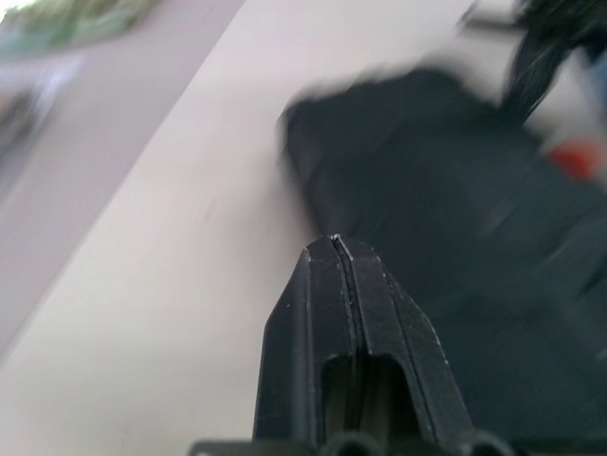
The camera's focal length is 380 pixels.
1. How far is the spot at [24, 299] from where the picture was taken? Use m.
0.249
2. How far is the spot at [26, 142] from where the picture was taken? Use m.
0.356
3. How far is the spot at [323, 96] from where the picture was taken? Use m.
0.240
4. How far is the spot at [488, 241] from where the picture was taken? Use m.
0.165
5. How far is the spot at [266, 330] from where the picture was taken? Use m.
0.066
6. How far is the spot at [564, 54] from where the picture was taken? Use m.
0.219
